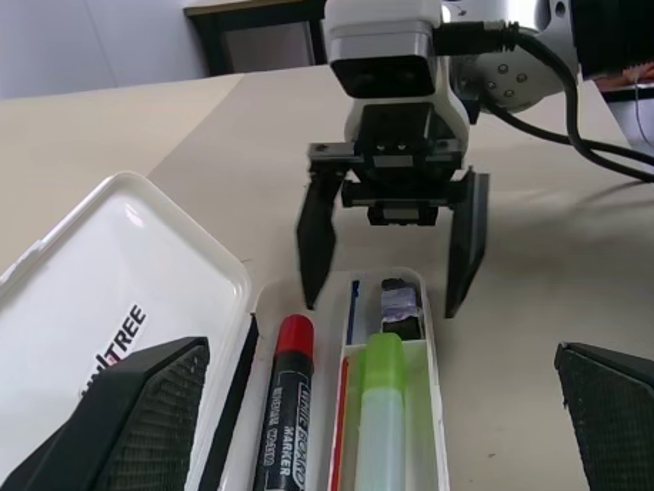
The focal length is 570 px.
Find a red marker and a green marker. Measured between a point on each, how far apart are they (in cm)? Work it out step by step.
Red marker: pixel (279, 437), depth ≈ 21.3 cm
Green marker: pixel (379, 474), depth ≈ 19.4 cm
Gap across the image ≈ 3.8 cm
Depth gap = 21.3 - 19.4 = 1.9 cm
Total distance = sqrt(gap across the image^2 + depth gap^2) = sqrt(3.8^2 + 1.9^2) = 4.2 cm
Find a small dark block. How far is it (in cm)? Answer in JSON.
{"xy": [397, 307], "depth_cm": 27.4}
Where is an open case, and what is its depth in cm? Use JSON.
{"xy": [20, 388], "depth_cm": 17.4}
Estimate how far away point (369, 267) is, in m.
0.323
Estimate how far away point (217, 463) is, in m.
0.218
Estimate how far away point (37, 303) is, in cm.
19.2
